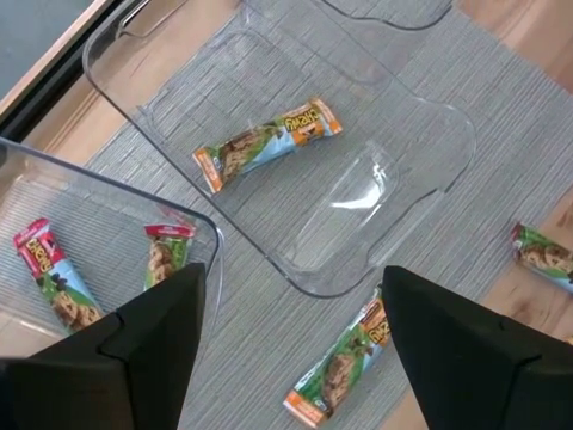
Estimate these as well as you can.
- Depth to the green bar at (269, 141), please.
Options: 16.7 cm | 34.9 cm
- 34.9 cm
- From the spot at pixel (86, 163), how far is the green bar at (269, 141)?
Options: 10.0 cm | 17.6 cm
- 17.6 cm
- Which one is deeper in the image, the spot at pixel (466, 350) or the spot at pixel (246, 239)?
Options: the spot at pixel (466, 350) | the spot at pixel (246, 239)
- the spot at pixel (246, 239)
- Taking 30 cm as the threshold, is the spot at pixel (410, 244) beyond it from the camera?
Options: No | Yes
- Yes
- Estimate the camera's range to the spot at pixel (86, 163).
Options: 8.5 cm | 35.8 cm | 73.7 cm | 17.4 cm
- 35.8 cm
